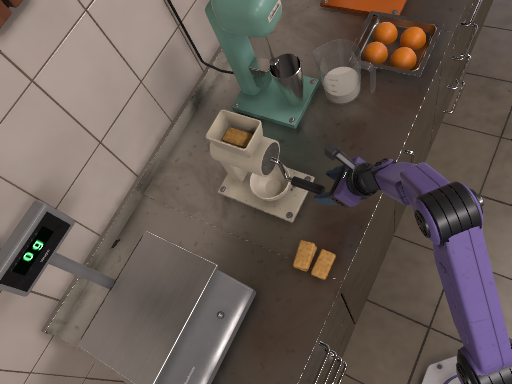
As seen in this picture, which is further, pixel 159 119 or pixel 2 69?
pixel 159 119

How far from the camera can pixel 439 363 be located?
1648 millimetres

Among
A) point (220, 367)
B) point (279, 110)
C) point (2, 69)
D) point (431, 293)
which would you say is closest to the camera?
point (2, 69)

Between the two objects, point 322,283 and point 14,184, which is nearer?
point 14,184

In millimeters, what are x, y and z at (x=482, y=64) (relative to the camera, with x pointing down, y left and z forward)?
(-624, -1108, 2180)

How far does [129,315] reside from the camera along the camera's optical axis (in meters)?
1.066

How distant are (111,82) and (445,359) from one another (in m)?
1.490

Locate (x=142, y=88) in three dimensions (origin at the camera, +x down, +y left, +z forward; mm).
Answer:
(-281, 308, 1211)

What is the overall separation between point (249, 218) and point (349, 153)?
32.4cm

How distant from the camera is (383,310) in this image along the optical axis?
182.3 cm

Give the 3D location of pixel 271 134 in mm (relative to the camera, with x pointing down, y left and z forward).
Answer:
(-168, -45, 1305)

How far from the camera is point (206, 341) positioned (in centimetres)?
103.2

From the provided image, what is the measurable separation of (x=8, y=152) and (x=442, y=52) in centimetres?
114.5

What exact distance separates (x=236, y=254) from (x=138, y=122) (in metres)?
0.457

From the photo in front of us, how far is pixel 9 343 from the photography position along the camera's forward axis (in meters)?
1.103

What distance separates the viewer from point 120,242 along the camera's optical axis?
1285mm

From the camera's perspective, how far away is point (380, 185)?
77.7 centimetres

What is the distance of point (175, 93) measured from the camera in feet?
4.387

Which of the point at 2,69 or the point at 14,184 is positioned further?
the point at 14,184

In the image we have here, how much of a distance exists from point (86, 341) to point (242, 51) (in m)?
0.830

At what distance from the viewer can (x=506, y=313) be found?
1.701m

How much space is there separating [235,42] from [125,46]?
10.89 inches

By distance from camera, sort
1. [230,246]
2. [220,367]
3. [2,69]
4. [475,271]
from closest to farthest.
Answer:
[475,271], [2,69], [220,367], [230,246]
